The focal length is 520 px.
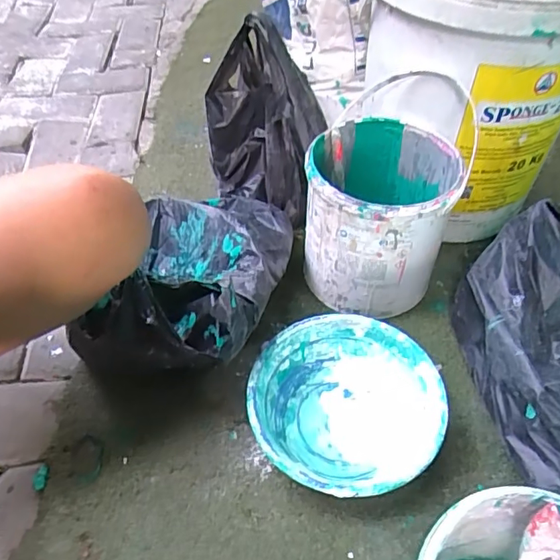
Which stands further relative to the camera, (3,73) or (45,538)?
(3,73)

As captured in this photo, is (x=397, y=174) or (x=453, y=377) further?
(x=397, y=174)

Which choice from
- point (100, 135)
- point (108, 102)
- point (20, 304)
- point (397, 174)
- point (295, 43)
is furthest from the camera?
point (108, 102)

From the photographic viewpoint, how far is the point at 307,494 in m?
0.523

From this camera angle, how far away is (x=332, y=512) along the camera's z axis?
0.516 metres

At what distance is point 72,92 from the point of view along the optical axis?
112.1 cm

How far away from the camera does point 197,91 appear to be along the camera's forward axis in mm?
1051

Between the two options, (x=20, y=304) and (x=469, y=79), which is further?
(x=469, y=79)

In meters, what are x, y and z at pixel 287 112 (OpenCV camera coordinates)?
(0.010, -0.220, 0.678)

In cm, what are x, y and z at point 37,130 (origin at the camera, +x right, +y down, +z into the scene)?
(-50.0, -30.7, 106.0)

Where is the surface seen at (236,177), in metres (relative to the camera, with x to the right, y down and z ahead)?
(-0.065, -0.153, 0.769)

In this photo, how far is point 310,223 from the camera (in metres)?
0.637

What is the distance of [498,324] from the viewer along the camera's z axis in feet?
1.675

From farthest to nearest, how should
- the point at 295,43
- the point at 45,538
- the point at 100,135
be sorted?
the point at 100,135 > the point at 295,43 > the point at 45,538

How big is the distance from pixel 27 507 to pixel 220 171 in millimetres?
499

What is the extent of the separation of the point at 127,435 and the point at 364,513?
0.897ft

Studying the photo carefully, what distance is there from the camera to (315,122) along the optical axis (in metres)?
0.780

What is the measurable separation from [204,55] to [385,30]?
0.650 m

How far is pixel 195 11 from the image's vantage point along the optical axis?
1.364 metres

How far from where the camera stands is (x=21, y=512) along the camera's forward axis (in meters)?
0.534

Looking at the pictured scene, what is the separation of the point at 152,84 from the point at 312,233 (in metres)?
0.704

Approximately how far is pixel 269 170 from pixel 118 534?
19.59 inches

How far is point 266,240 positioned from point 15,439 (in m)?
0.372
